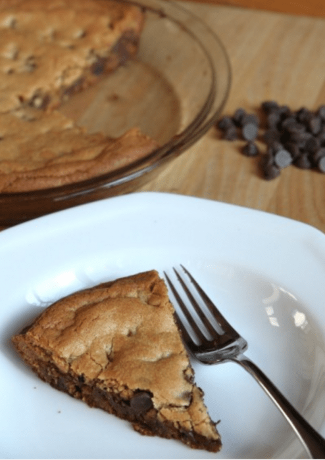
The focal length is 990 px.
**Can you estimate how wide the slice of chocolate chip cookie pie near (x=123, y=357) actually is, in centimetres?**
I'd estimate 6.1 centimetres.

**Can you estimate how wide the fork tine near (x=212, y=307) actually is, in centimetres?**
I'd estimate 0.3 centimetres.

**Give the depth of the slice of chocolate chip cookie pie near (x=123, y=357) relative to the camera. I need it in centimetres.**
The camera is 42.9 centimetres from the slice of chocolate chip cookie pie near (x=123, y=357).

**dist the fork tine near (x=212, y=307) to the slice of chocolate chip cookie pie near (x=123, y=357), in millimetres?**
I get 55 millimetres.

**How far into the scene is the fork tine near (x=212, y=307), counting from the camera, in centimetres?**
Somewhere near 46.1 centimetres.

